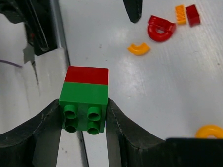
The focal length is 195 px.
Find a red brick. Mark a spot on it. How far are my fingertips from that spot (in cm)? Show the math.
Where the fingertips would meet: pixel (83, 102), depth ≈ 14.9 cm
Red brick: pixel (87, 75), depth ≈ 14.4 cm
Ahead = object depth - fingertip depth = 14.4 - 14.9 = -0.5 cm
Right of the fingertips ≈ 0.3 cm
Down from the fingertips ≈ -2.1 cm
Distance = sqrt(ahead^2 + right^2 + down^2) = sqrt((-0.5)^2 + 0.3^2 + (-2.1)^2) = 2.2 cm
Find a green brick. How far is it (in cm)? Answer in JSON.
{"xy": [83, 102], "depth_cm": 12.4}
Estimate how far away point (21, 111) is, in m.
0.53
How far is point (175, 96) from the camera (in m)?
0.34
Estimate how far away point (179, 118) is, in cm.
33.6
